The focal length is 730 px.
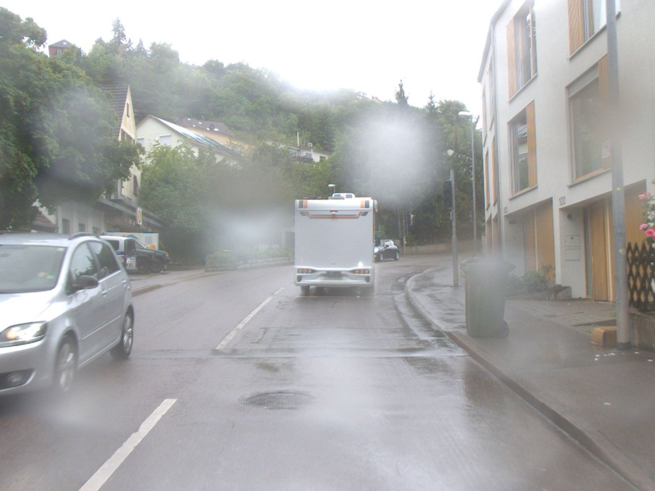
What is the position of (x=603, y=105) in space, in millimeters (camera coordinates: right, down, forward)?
(5932, -2871, 15542)

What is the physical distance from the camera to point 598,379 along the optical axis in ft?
24.2

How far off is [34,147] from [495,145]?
18.1 meters

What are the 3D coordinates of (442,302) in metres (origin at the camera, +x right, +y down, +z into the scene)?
(2.71, 1.28, 17.12)

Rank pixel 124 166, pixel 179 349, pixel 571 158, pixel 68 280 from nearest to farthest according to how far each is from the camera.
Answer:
pixel 68 280 → pixel 179 349 → pixel 571 158 → pixel 124 166

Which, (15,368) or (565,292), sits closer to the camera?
(15,368)

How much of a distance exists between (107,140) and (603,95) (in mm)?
11478

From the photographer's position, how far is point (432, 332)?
1181cm

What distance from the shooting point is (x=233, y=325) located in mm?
13456

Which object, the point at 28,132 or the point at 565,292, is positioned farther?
the point at 565,292

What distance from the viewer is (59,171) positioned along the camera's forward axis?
18.2m

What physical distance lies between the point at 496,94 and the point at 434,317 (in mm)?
12629

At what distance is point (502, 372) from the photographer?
822 cm

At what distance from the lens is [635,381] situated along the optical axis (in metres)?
7.13

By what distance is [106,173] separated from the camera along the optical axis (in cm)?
1830

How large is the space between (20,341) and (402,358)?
4.65 m

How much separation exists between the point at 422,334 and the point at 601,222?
24.5 feet

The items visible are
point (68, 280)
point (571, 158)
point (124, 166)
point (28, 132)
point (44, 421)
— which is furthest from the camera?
point (124, 166)

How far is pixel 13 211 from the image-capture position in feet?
66.7

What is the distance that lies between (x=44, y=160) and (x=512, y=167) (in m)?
14.1

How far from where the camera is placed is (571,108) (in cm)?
1784

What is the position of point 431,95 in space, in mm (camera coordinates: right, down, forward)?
(9437, -13023, 65832)

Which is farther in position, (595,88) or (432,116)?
(432,116)
